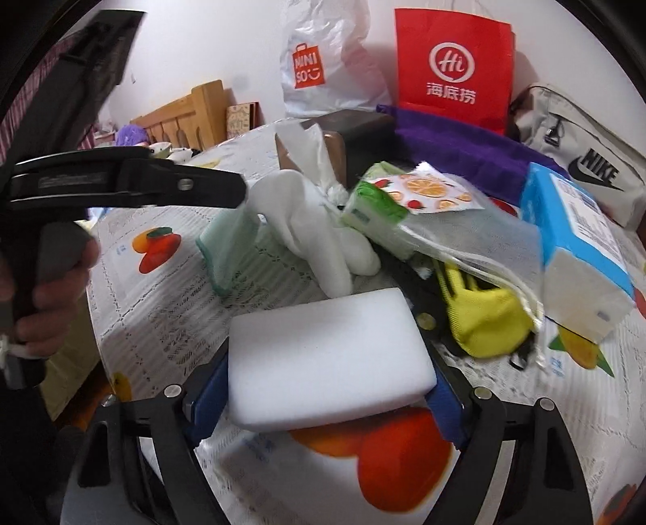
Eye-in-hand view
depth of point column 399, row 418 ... 99 millimetres
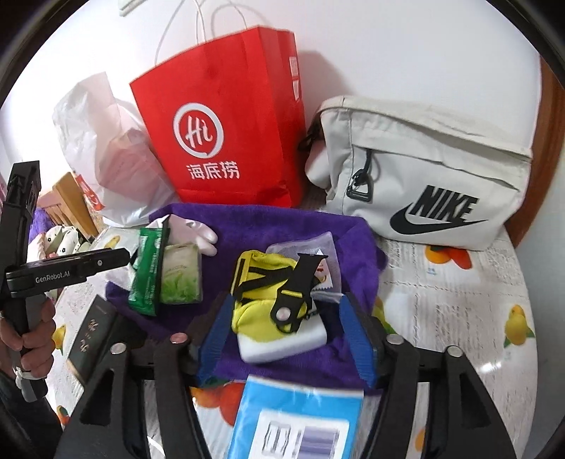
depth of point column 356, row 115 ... 209 millimetres
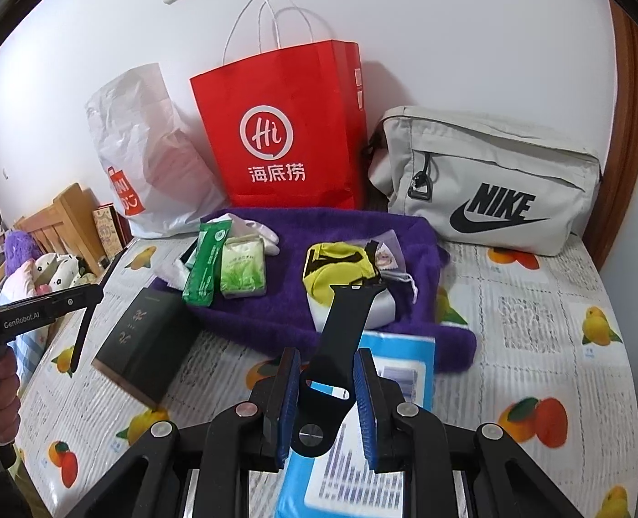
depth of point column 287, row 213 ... 424 millimetres
